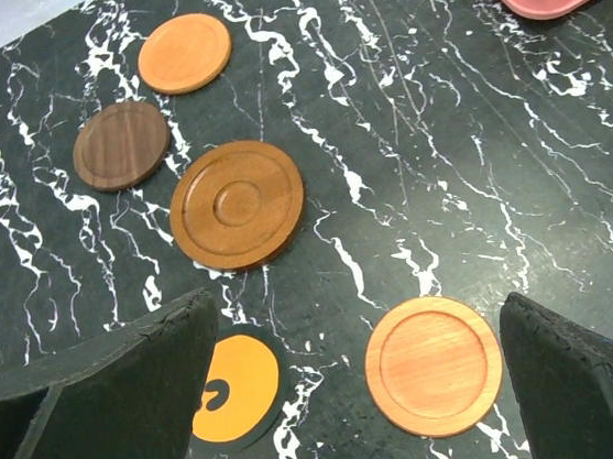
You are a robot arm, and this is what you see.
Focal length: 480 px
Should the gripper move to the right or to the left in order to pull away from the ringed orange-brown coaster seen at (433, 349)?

Left.

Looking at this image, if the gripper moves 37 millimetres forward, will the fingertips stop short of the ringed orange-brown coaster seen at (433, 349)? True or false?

True.

